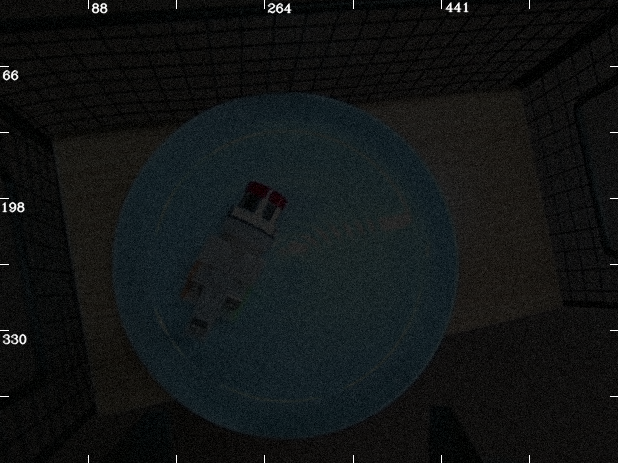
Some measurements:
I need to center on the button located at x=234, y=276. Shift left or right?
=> It's left for the button located at x=234, y=276.
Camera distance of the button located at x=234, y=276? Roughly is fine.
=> Around 8 inches.
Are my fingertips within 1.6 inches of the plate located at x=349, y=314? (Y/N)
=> N
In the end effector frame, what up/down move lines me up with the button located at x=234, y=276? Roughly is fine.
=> Shift 2 inches up to line up.
